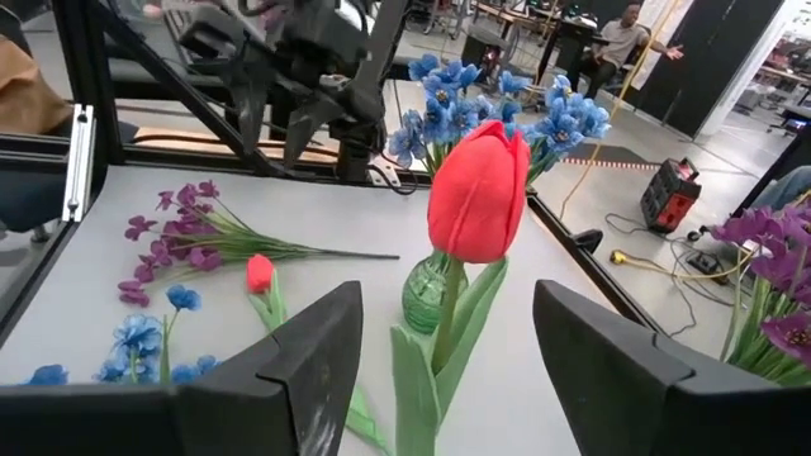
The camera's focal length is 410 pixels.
| the purple bloom at (787, 331) L/R | Right |
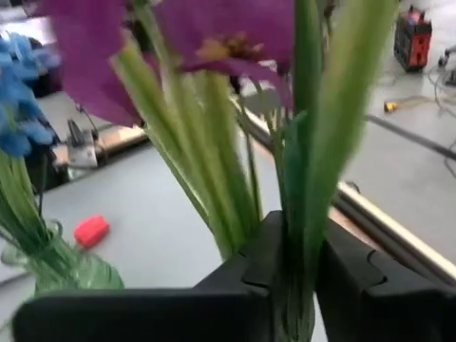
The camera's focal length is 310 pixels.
| the purple bloom at (236, 46) L/R | Left |
